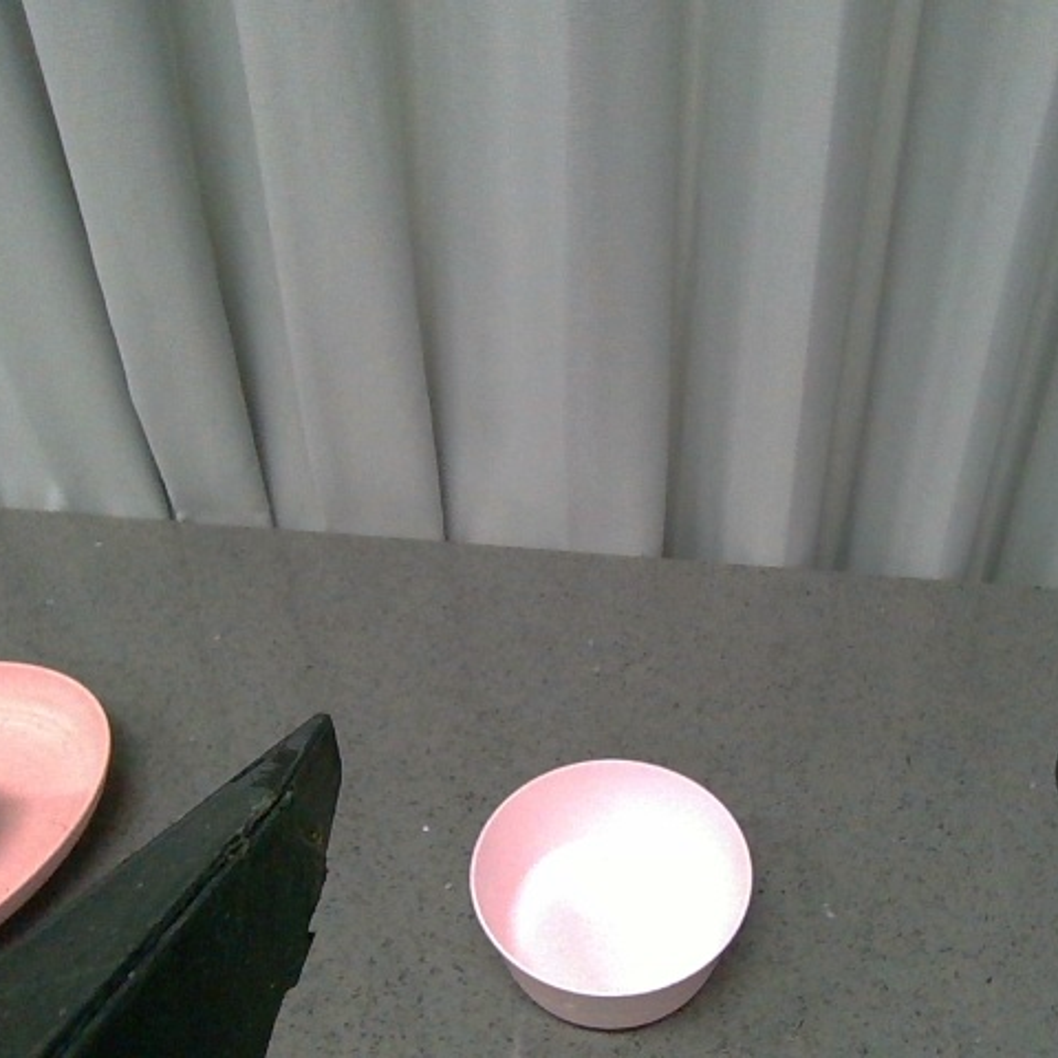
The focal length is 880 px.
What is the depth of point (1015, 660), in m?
0.58
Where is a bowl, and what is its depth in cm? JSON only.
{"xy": [609, 889], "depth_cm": 41.9}
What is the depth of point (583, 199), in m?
0.54
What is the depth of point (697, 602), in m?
0.63
